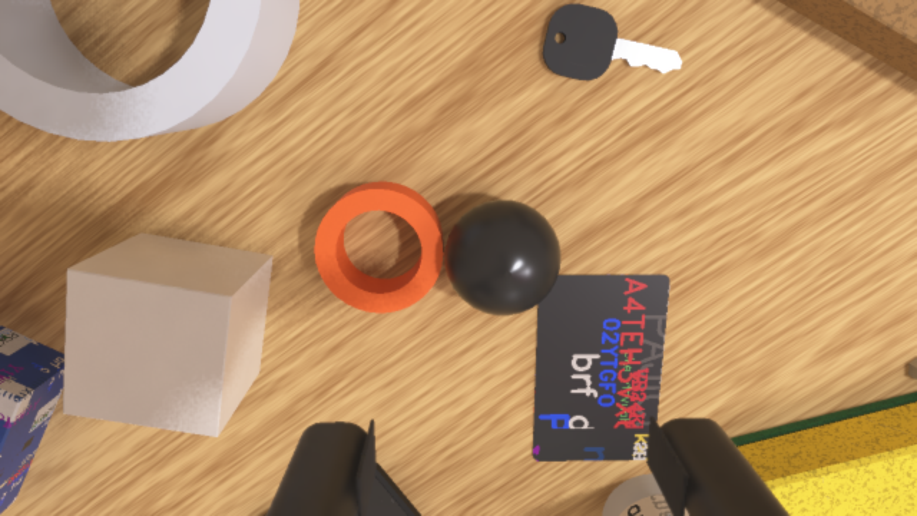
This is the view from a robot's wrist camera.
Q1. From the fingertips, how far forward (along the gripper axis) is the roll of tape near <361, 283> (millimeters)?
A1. Roughly 127 mm

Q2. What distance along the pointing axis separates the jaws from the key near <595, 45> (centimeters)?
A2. Roughly 13.7 cm

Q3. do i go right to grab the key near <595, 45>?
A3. Yes

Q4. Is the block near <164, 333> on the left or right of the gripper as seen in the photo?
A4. Left

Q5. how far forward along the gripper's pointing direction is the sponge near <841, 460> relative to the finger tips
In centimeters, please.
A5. Roughly 11.1 cm

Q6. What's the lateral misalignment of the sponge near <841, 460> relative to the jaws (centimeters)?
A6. Right by 14.0 cm

